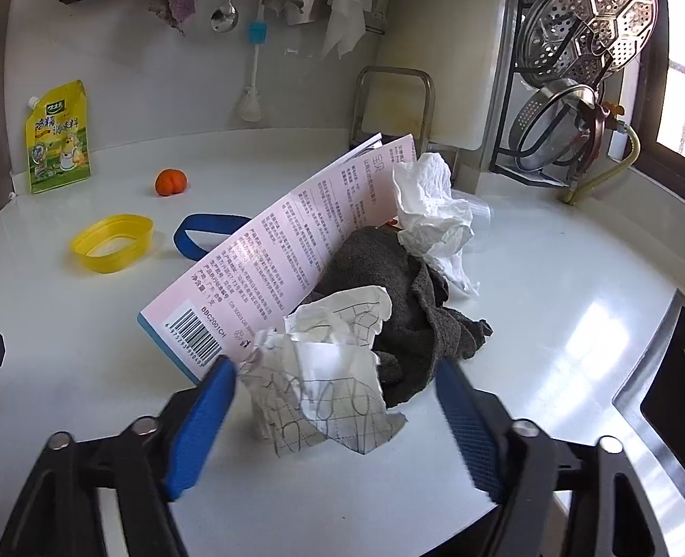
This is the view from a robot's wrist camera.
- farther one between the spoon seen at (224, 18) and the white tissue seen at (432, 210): The spoon
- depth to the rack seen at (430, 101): 37.9 cm
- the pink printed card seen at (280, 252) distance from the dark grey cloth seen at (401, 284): 6.4 cm
